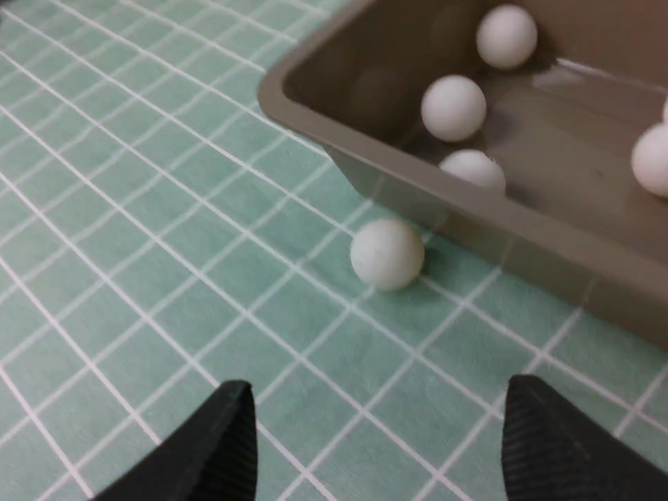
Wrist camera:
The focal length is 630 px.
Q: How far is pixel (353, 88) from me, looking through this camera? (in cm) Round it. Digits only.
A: 39
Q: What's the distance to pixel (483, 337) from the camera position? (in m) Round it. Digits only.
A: 0.33
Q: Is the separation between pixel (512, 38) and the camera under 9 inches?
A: Nope
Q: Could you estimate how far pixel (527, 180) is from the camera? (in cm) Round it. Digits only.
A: 39
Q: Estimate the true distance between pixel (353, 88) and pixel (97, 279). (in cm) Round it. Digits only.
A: 21
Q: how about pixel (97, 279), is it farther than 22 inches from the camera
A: Nope
